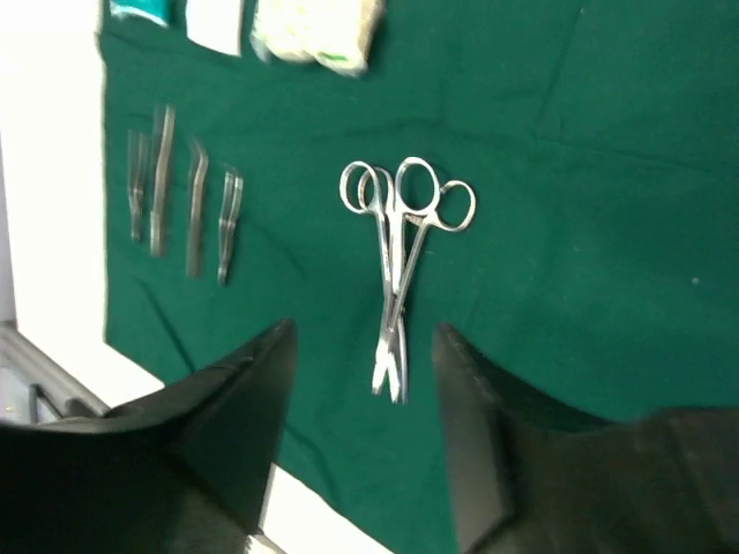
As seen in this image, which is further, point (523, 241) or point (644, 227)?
point (523, 241)

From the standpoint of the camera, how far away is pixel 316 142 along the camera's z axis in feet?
0.978

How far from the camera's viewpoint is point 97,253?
475mm

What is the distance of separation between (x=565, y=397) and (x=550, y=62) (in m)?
0.173

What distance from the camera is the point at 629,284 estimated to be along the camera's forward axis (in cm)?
21.9

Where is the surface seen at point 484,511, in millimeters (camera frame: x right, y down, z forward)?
(17, 38, 73)

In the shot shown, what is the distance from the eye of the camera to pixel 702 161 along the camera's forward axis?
0.194 m

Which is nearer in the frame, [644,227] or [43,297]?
[644,227]

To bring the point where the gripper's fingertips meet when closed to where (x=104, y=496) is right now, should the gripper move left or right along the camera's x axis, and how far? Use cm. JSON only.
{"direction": "left", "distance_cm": 2.7}

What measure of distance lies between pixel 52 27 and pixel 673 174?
545 millimetres

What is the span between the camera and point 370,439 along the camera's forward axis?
0.324 m

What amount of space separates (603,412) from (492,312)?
0.253 ft

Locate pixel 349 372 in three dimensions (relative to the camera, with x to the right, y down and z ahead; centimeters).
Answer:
(-2.1, 6.9, 32.2)

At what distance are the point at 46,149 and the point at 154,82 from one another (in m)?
0.215

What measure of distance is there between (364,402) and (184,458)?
0.863 ft

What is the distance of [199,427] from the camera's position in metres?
0.071

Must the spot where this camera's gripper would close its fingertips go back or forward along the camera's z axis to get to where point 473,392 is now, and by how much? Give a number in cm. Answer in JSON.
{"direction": "back", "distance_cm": 6.2}

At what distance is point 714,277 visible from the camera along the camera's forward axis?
0.657ft

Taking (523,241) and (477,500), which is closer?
(477,500)

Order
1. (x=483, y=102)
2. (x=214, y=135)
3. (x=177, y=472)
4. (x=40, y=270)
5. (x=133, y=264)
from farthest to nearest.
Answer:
1. (x=40, y=270)
2. (x=133, y=264)
3. (x=214, y=135)
4. (x=483, y=102)
5. (x=177, y=472)

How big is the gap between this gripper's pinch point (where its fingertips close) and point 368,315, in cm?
15.5

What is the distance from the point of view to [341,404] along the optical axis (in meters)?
0.332

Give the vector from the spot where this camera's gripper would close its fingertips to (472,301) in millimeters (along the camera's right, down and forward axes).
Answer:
(60, -3, 114)

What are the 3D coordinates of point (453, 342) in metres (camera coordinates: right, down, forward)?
(0.020, 0.018, 0.122)

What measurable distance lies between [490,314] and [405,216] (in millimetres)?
75

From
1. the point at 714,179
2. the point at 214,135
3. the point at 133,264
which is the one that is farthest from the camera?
the point at 133,264

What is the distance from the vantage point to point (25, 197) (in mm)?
538
